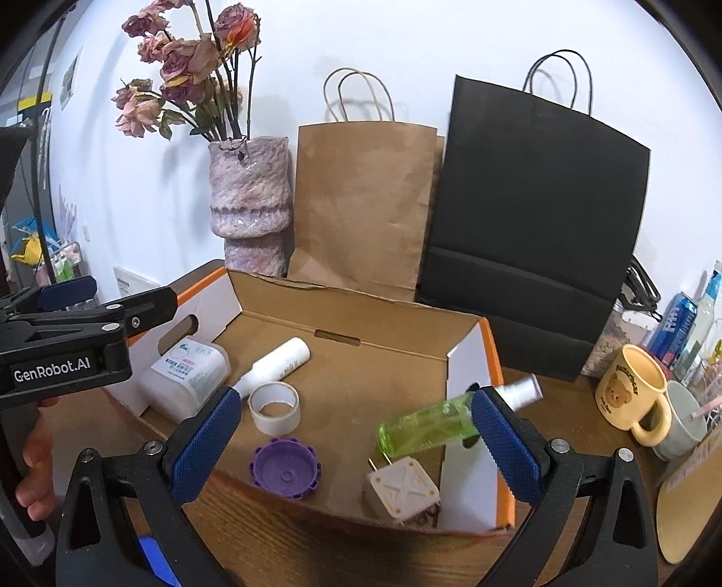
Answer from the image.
Operator: Determine the additional camera distance of the tape roll seen at (x=274, y=406) over the white plug adapter seen at (x=400, y=490).
Robot: 8.9 centimetres
Operator: Estimate the camera's range to the white rectangular container seen at (x=185, y=377).
Robot: 20.1 centimetres
Operator: As seen in the photo, which lies farther from the camera: the purple round lid seen at (x=285, y=468) or the white spray bottle seen at (x=275, y=366)?
Robot: The white spray bottle
Operator: Estimate the camera's range to the green spray bottle seen at (x=429, y=427).
Robot: 17.8 centimetres
Operator: Tell me the distance from the camera to the orange-edged cardboard box seen at (x=490, y=352).
Robot: 22.7 centimetres
